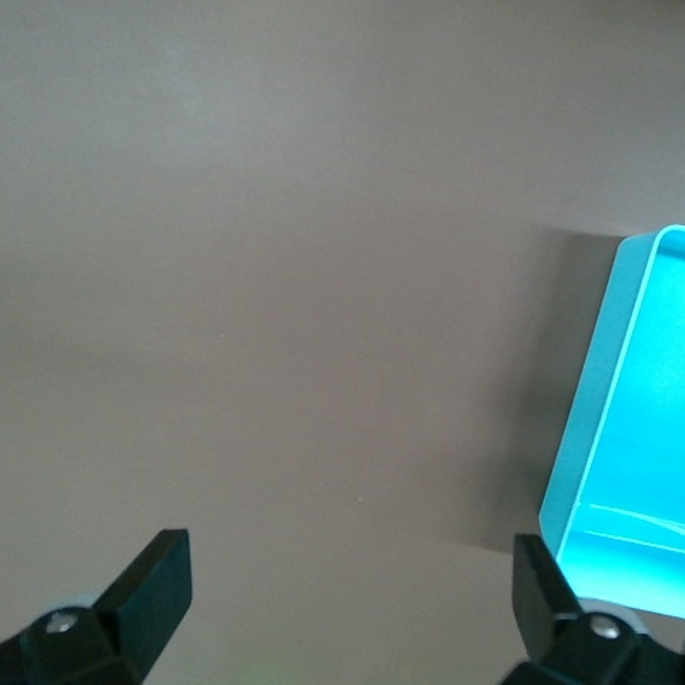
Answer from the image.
**Question:** Does the end effector need a leftward or rightward shift to align with the bin at pixel <581, 414>?
Options: left | right
**Answer:** right

**Question:** Is the bin at pixel <581, 414> beyond where the jaws end up after a 54 centimetres advance along their pointing direction?
Options: No | Yes
**Answer:** No

